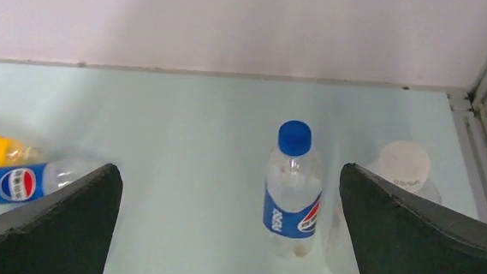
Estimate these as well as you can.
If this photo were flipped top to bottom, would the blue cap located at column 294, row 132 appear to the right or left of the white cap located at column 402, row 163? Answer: Left.
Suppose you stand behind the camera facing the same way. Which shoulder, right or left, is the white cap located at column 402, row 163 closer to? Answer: Right.
